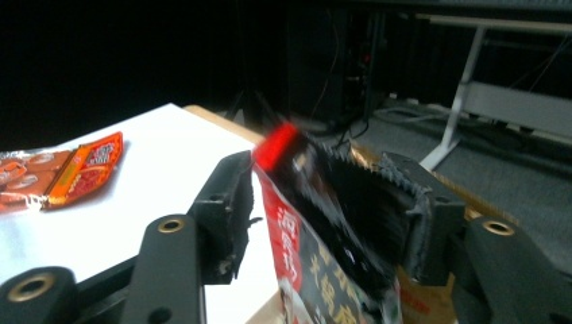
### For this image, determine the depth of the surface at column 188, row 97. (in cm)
152.5 cm

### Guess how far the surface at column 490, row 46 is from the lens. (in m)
1.482 m

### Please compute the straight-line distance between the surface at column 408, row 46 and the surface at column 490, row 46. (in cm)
54.8 cm

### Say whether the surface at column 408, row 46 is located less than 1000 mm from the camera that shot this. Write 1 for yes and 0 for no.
0

